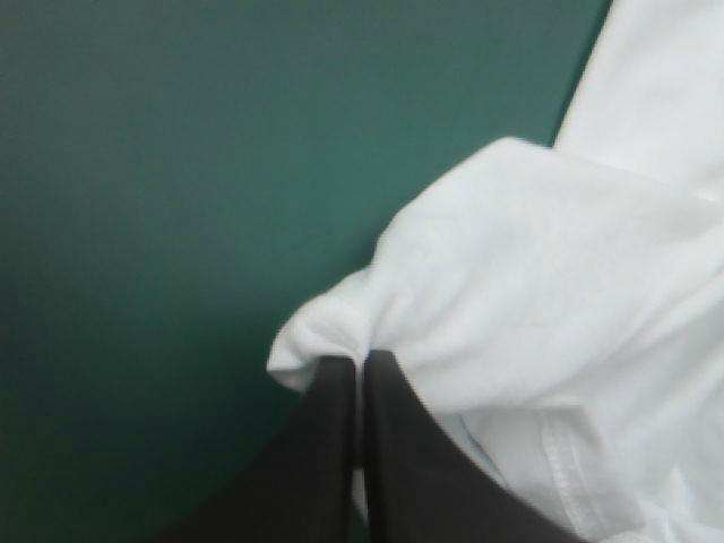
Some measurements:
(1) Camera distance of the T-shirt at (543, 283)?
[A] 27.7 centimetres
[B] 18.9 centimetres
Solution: B
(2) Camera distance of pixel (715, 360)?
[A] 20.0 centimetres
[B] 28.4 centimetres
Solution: A
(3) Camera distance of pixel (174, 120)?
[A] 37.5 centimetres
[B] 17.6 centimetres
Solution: B
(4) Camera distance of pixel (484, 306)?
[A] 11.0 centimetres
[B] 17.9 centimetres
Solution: B
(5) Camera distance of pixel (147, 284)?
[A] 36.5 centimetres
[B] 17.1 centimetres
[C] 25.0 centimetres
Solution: B
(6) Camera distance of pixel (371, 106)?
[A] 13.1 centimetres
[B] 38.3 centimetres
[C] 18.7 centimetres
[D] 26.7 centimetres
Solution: C
